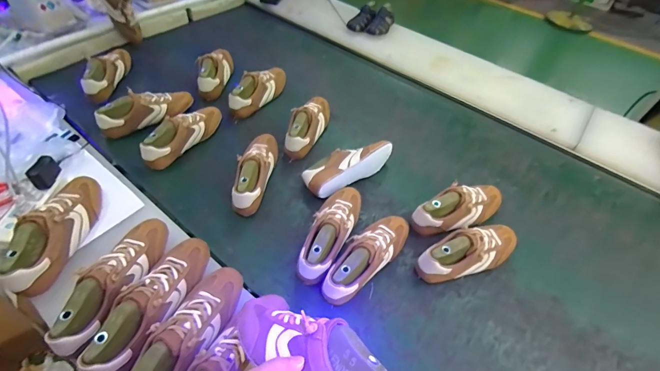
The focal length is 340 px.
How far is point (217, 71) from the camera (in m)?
0.975
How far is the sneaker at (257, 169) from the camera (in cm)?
77.9
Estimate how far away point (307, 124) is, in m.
0.857
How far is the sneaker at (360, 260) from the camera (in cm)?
65.7
